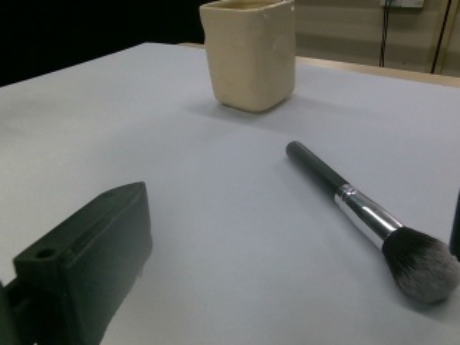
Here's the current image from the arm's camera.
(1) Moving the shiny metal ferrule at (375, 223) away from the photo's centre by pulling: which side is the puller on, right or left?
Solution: right
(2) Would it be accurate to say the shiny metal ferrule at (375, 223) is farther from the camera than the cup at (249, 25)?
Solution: no
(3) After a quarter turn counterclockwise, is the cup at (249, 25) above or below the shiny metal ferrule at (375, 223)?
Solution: below
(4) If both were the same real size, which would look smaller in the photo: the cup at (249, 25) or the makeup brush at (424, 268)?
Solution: the cup
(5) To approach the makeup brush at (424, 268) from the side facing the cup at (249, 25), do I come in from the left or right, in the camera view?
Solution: left
